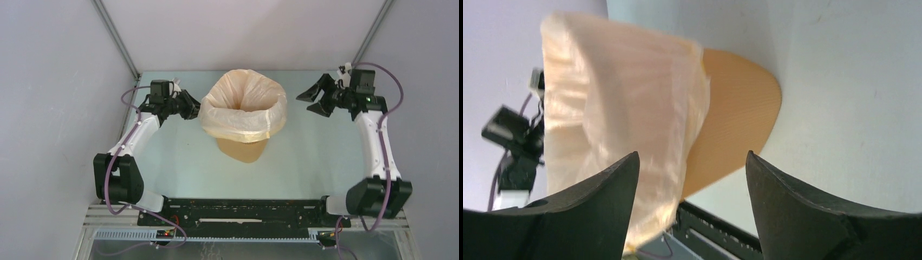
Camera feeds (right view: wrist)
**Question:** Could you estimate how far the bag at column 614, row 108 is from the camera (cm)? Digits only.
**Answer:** 19.8

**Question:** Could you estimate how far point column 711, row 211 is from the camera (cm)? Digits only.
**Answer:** 57.9

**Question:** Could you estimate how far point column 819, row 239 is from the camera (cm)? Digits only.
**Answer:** 6.2

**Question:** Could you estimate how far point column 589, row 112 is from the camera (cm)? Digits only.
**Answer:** 20.6

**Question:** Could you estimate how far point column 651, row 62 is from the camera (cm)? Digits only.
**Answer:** 21.4

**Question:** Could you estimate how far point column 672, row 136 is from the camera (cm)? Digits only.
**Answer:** 20.9

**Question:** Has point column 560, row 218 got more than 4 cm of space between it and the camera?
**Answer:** yep

